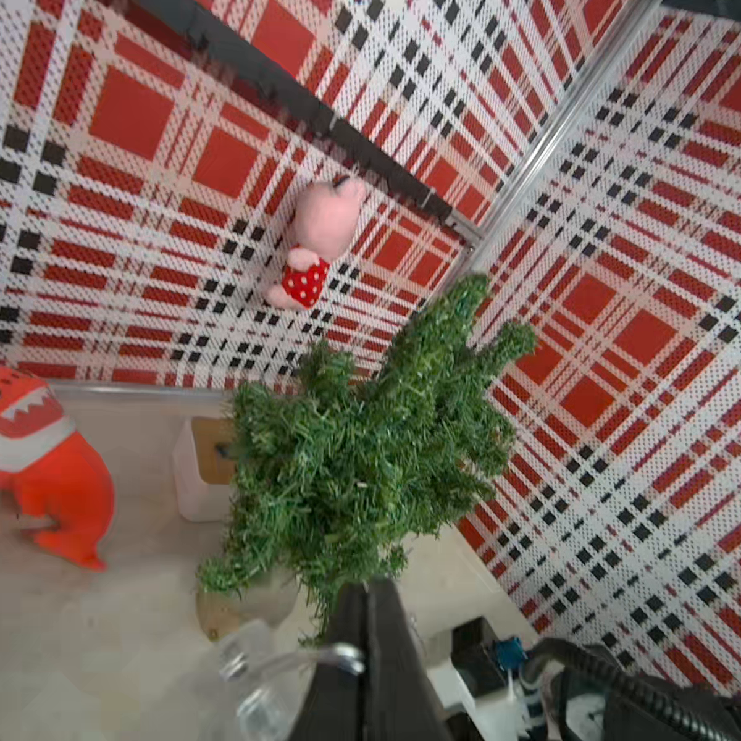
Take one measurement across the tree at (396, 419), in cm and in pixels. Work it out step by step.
True size ≈ 42.8 cm
Endpoints: (199, 574), (518, 324)
Size in pixels = √((518 − 199)² + (574 − 324)²) = 405 px
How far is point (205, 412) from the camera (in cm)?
68.5
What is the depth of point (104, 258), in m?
0.534
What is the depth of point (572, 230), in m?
0.813
